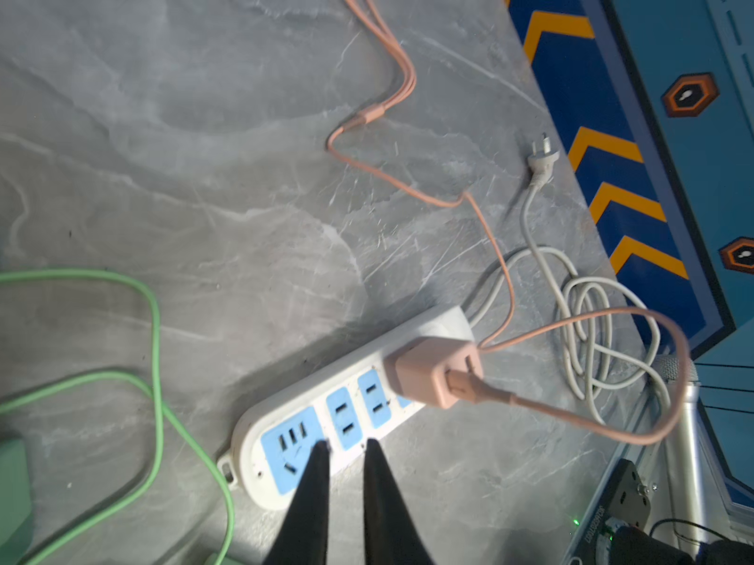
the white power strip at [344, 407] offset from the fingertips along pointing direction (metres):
0.082
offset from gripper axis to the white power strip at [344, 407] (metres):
left 0.003; down 0.072
